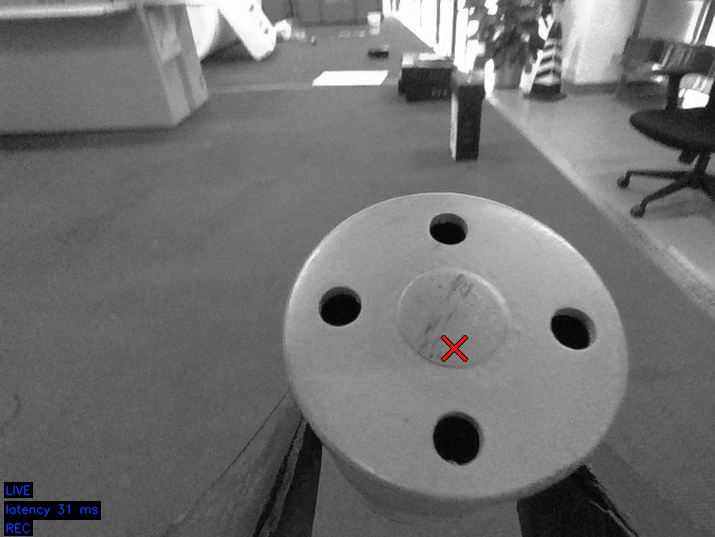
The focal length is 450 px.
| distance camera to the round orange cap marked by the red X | 6.4 cm |
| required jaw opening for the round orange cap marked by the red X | 4.9 cm |
